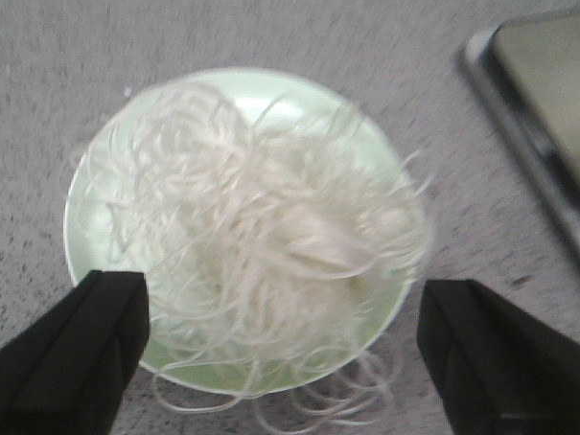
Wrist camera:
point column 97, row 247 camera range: 247 millimetres
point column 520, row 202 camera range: 292 millimetres
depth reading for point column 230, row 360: 226 millimetres
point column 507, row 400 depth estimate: 73 millimetres
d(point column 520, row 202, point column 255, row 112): 173 millimetres
